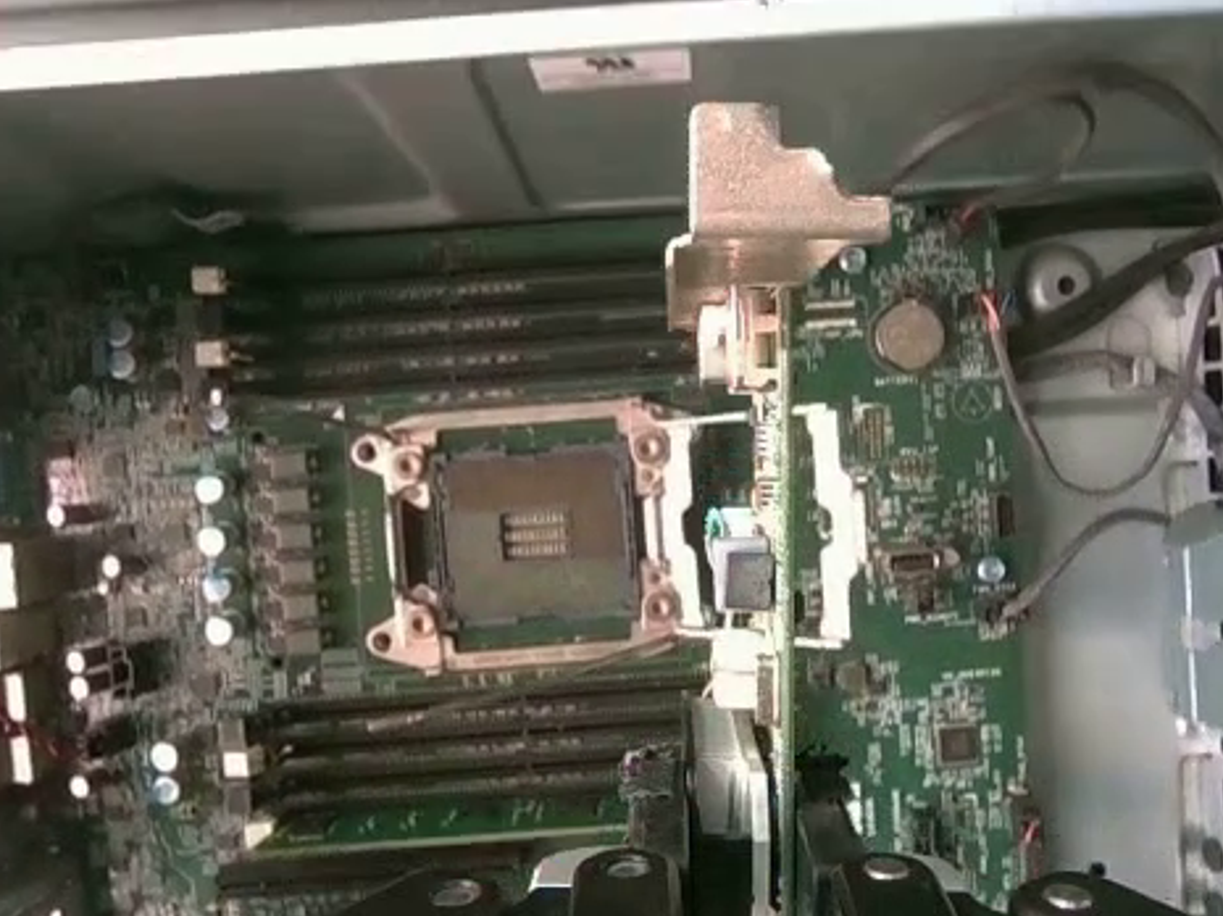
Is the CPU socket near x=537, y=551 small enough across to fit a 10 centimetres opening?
yes
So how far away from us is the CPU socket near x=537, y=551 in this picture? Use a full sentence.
The z-distance from the camera to the CPU socket near x=537, y=551 is 12.0 inches.
